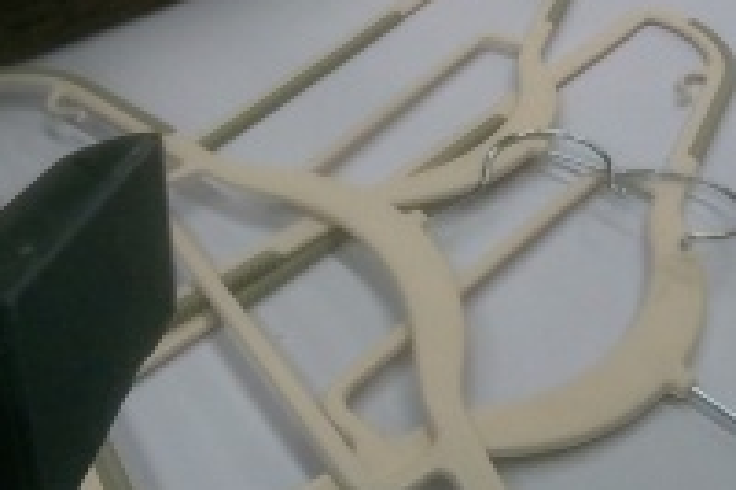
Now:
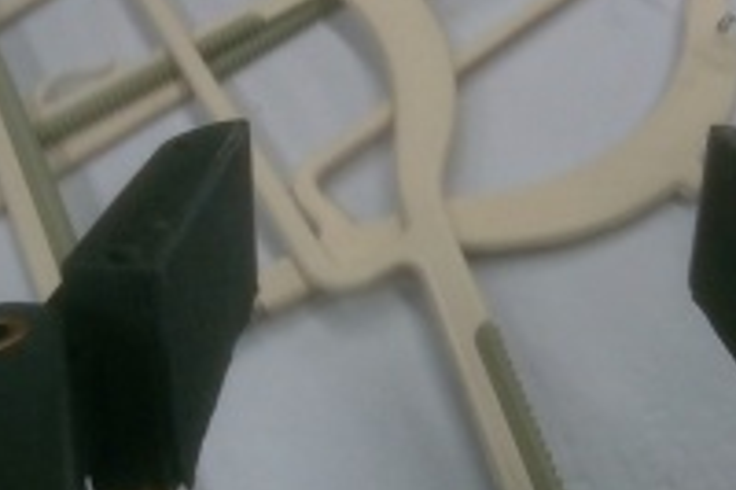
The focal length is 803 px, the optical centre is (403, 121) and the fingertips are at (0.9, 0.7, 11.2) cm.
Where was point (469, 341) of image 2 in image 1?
out of view
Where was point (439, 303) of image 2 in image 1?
out of view
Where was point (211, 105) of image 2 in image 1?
[241, 332]
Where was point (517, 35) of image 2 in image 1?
[508, 259]
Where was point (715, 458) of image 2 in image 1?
out of view
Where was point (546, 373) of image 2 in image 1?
out of view
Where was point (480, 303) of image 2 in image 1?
out of view
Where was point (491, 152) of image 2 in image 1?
[501, 364]
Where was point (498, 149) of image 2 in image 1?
[507, 361]
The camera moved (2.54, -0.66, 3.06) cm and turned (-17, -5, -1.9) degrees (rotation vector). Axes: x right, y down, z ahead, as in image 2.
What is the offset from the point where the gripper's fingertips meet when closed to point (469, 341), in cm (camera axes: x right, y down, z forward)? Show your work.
In image 1: out of view, so can't triangulate
Depth by eye ≈ 18.2 cm
Right of the camera = (x − centre x) × depth / focal length = (469 − 403) × 18.2 / 803 = 1.5 cm
Down from the camera = (y − centre y) × depth / focal length = (341 − 121) × 18.2 / 803 = 5.0 cm
Offset = (right, down, depth) − fingertips = (1.5, 5.0, 18.2) − (0.9, 0.7, 11.2) = (0.6, 4.3, 7.0) cm
If I closed now, would that point be between the fingertips? no
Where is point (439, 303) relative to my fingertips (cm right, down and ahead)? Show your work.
In image 1: out of view, so can't triangulate
Depth by eye ≈ 18.8 cm
Right of the camera = (x − centre x) × depth / focal length = (439 − 403) × 18.8 / 803 = 0.8 cm
Down from the camera = (y − centre y) × depth / focal length = (303 − 121) × 18.8 / 803 = 4.3 cm
Offset = (right, down, depth) − fingertips = (0.8, 4.3, 18.8) − (0.9, 0.7, 11.2) = (-0.1, 3.6, 7.6) cm
If I closed now, would that point be between the fingertips? no
